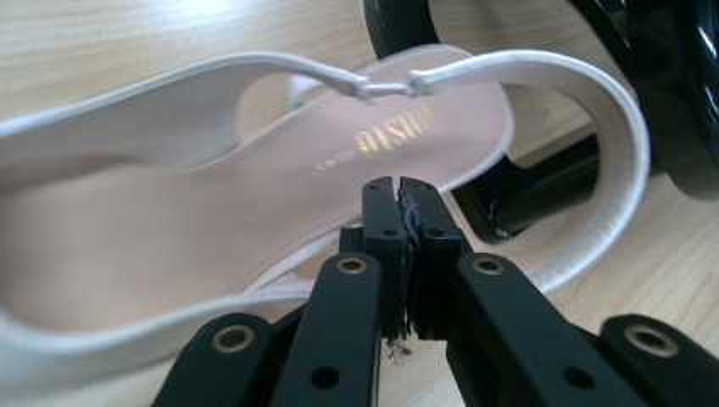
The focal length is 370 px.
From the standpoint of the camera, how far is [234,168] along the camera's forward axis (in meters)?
0.166

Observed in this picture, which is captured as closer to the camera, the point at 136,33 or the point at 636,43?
the point at 636,43

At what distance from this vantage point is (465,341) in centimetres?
7.7

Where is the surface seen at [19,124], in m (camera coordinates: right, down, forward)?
(-0.113, -0.026, 0.121)

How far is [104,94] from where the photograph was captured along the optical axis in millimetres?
148

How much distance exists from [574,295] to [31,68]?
0.932 feet

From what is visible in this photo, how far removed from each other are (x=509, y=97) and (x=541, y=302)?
0.716 ft

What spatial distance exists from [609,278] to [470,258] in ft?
0.670

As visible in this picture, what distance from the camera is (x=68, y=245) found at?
0.124 m

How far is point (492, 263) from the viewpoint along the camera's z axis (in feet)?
0.250

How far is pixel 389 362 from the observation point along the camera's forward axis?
0.159 metres

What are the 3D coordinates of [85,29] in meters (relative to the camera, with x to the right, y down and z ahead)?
(-0.118, -0.075, 0.157)

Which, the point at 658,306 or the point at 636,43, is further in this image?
the point at 658,306

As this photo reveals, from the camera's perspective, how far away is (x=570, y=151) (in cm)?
23.9

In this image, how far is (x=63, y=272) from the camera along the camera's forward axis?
0.126 m

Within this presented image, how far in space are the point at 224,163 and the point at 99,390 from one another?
96 millimetres

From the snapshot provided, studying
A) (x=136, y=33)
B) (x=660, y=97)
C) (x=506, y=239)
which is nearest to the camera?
(x=660, y=97)
